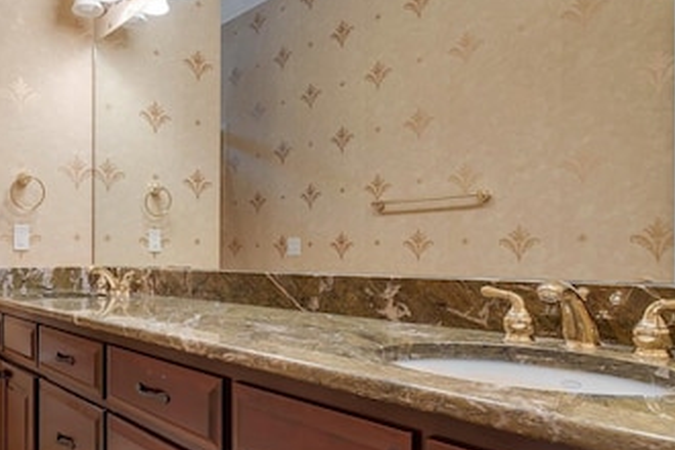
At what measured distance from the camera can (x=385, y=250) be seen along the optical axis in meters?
1.40

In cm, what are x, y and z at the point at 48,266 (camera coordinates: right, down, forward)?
(-116, 17, 222)

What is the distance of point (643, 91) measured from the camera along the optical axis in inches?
42.1

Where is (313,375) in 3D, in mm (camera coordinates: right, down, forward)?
(-34, 194, 766)

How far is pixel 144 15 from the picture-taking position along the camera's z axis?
2.25 meters

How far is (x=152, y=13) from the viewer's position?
222cm

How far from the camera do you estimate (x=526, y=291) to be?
117 centimetres

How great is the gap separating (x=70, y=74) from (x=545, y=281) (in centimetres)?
202

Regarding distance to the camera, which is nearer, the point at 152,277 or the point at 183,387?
the point at 183,387

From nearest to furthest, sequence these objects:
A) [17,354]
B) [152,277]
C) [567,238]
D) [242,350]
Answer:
[242,350]
[567,238]
[17,354]
[152,277]

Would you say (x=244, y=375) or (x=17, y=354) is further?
(x=17, y=354)

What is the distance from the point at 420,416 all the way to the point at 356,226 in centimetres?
79

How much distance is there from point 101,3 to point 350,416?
6.99 ft

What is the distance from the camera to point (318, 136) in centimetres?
155

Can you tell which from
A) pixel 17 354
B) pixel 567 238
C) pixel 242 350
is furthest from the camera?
pixel 17 354

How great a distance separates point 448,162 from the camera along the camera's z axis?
4.25ft

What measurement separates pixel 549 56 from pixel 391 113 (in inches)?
13.4

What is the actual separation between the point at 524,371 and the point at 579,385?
0.28 ft

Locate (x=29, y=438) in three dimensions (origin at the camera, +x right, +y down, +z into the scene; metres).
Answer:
(-0.90, 0.63, 1.57)

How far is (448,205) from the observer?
1296 mm

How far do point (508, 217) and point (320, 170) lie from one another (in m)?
0.50

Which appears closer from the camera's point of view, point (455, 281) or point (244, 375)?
point (244, 375)

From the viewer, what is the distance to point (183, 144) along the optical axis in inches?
82.7
